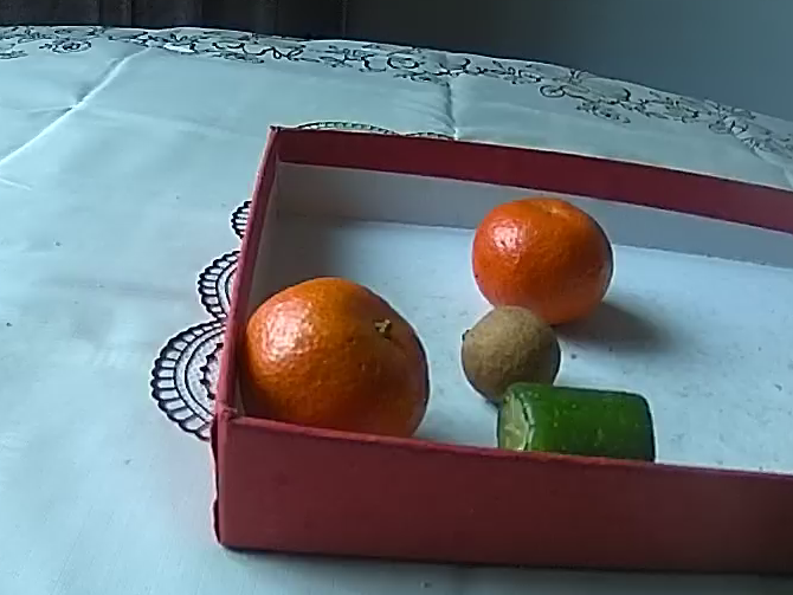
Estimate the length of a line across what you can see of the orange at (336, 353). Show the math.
Real span ≈ 4.0 cm
Endpoints: (244, 343), (426, 363)
Apparent span = sqrt((426 - 244)^2 + (363 - 343)^2) = 183 px
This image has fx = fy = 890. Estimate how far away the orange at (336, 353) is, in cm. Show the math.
Depth = focal length * real span / apparent span = 890 * 4.0 / 183 = 19.5 cm
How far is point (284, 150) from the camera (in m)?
0.32
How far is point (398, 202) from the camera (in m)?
0.33
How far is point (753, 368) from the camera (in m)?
0.27
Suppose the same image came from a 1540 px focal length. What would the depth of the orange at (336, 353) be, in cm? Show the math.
Depth = focal length * real span / apparent span = 1540 * 4.0 / 183 = 33.7 cm
